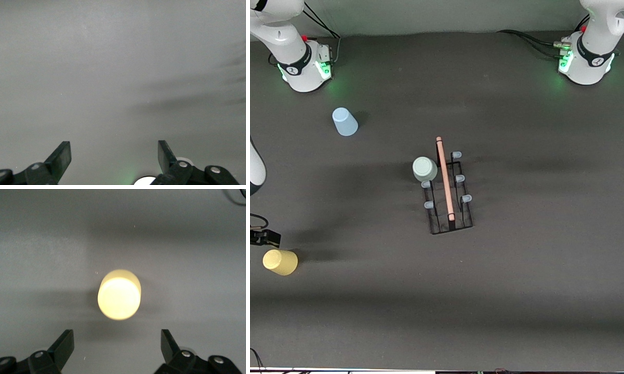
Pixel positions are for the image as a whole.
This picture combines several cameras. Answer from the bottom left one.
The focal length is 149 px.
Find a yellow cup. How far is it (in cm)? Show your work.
Position in the image: (119, 300)
Endpoints: (98, 293), (140, 296)
Span in pixels = √((140 - 98)² + (296 - 293)²) = 42 px
Real span ≈ 5.6 cm
Distance from the camera = focal length × real span / span in pixels = 149 × 5.6 / 42 = 19.9 cm
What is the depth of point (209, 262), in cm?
27.3
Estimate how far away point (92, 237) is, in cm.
26.8
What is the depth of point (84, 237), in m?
0.267
